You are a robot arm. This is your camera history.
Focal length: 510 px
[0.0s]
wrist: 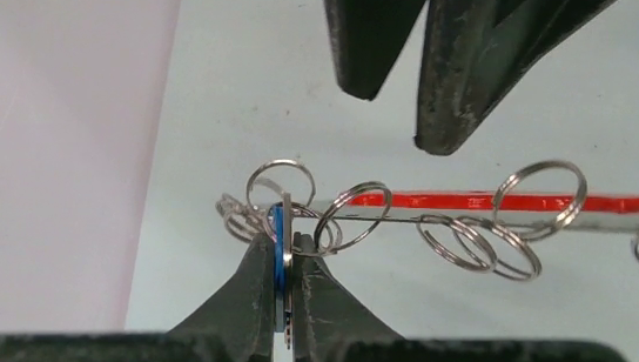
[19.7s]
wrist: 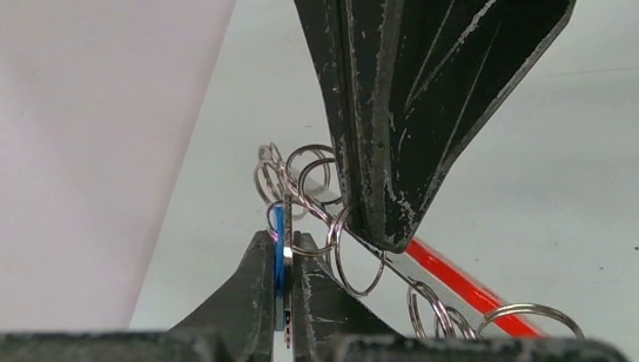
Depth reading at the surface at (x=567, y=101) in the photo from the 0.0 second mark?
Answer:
Around 32.3 cm.
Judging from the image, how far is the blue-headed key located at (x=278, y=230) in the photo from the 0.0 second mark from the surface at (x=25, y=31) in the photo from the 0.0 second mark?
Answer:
Roughly 53.9 cm in a straight line.
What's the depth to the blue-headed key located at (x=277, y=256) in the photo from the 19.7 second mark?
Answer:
About 11.8 cm.
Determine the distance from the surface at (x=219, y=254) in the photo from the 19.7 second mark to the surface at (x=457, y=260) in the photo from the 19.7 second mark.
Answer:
30.5 cm or so.
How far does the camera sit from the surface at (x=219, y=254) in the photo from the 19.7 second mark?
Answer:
The camera is 61.1 cm from the surface at (x=219, y=254) in the photo from the 19.7 second mark.
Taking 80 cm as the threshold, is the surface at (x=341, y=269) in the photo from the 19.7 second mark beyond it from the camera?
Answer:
no
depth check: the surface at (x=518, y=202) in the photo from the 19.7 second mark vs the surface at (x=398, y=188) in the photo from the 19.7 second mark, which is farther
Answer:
the surface at (x=518, y=202) in the photo from the 19.7 second mark
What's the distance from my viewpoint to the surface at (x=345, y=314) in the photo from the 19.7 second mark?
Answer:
Roughly 8.5 cm from the viewpoint.
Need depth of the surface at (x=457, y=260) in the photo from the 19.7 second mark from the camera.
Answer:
Roughly 41.8 cm.
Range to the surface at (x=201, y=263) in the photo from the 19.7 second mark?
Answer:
I'd estimate 62.7 cm.
